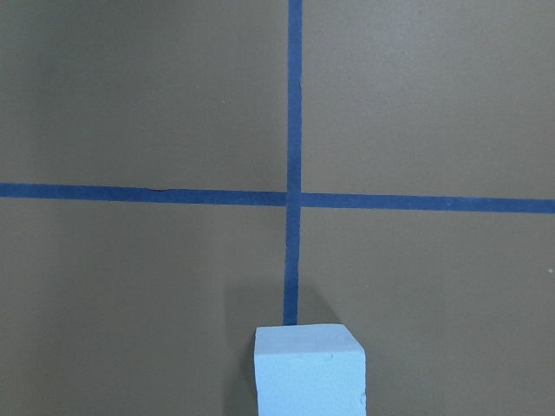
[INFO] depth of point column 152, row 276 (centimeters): 27.6
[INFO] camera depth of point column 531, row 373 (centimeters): 27.5
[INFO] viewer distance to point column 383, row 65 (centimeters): 28.5
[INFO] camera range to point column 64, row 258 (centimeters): 27.7
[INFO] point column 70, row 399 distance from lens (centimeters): 27.2
